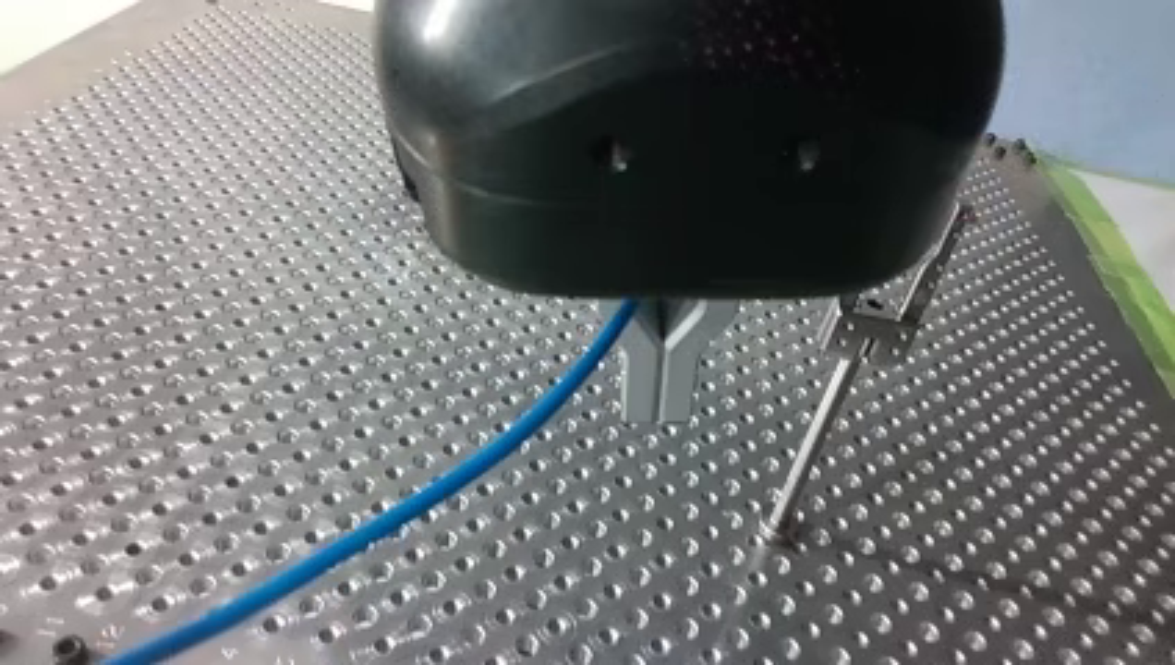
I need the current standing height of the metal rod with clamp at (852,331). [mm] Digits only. 131
